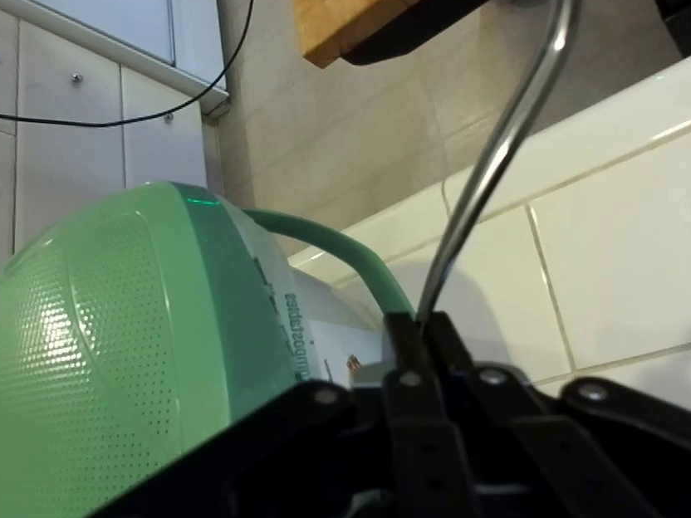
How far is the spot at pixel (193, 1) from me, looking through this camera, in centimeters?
222.3
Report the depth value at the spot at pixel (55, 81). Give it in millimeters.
1696
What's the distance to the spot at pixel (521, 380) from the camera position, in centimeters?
12.9
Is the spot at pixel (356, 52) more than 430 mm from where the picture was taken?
yes
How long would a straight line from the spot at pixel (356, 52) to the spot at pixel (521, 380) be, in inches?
19.8
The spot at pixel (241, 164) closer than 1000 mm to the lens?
no
